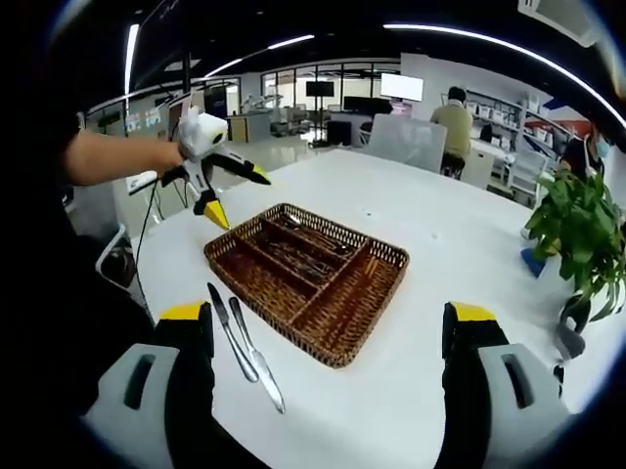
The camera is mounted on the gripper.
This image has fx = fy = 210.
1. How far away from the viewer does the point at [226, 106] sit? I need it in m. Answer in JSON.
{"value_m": 5.218}
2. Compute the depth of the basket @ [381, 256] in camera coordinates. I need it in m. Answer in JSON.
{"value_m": 0.422}
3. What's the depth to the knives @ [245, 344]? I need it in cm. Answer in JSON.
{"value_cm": 25.8}
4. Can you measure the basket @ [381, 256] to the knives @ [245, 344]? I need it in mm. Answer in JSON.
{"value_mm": 315}
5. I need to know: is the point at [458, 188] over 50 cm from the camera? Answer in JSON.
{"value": true}
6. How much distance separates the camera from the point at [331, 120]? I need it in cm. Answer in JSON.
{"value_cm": 436.3}
